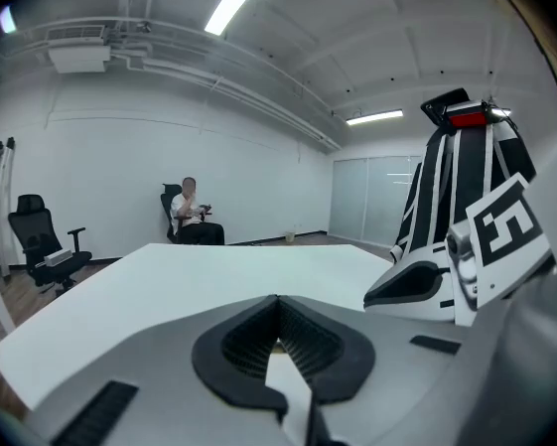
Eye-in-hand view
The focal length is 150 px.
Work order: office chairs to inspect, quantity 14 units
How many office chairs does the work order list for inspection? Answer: 14 units
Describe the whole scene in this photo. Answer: A gripper with dark, ridged fingers is over a white table in a plain room with white walls and pipes along the ceiling. Someone sits in a chair by the far wall, and an empty black office chair stands on the left. On the right is another piece of robotic equipment with black and white parts and a square marker.
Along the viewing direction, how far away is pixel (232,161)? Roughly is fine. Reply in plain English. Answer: Judging by eye, pixel (232,161) is 252 cm from the camera.
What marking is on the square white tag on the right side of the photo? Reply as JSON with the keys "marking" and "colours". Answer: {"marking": "blocky square pattern, like a fiducial marker", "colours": ["black", "white"]}
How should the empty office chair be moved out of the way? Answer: Hold the backrest and roll it slowly.
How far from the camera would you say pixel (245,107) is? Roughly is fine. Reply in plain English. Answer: The distance between the lens and pixel (245,107) is 248 cm.
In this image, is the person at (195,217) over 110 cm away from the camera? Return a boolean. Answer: true
